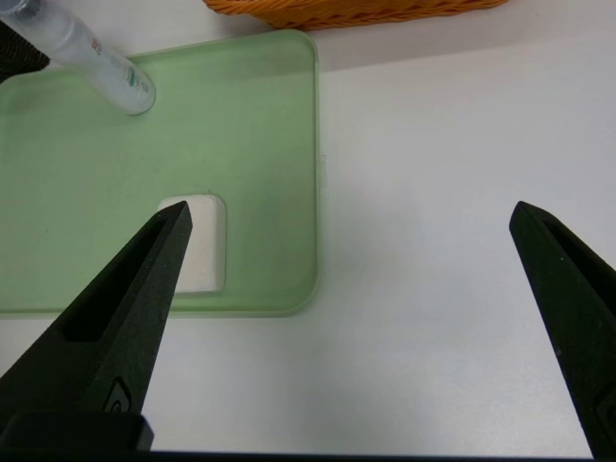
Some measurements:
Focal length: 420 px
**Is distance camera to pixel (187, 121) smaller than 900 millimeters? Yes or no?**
yes

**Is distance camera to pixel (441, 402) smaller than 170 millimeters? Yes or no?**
no

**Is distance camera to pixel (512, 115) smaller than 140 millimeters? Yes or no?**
no

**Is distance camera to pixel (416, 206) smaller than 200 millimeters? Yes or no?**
no

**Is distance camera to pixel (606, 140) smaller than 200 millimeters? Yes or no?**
no

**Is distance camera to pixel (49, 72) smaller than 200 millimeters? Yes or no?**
no

